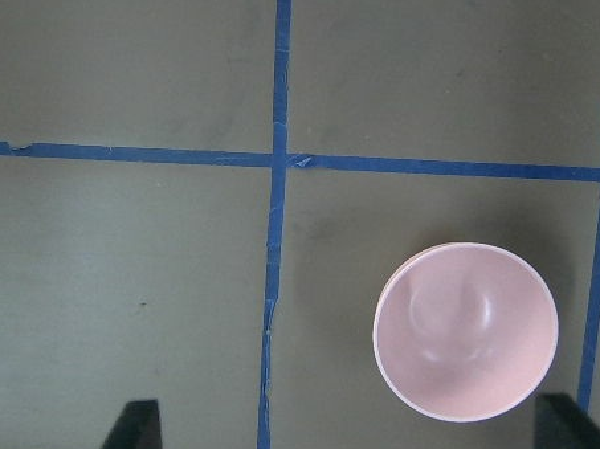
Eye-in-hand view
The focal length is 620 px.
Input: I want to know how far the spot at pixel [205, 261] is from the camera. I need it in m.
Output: 0.440 m
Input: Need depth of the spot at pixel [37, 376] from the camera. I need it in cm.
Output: 45.4 cm
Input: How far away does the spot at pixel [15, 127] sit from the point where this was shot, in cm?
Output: 42.0 cm
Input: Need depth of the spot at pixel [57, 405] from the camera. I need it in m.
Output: 0.458 m
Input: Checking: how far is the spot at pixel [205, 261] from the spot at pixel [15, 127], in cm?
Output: 16.1 cm
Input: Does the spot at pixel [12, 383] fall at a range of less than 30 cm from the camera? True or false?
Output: false
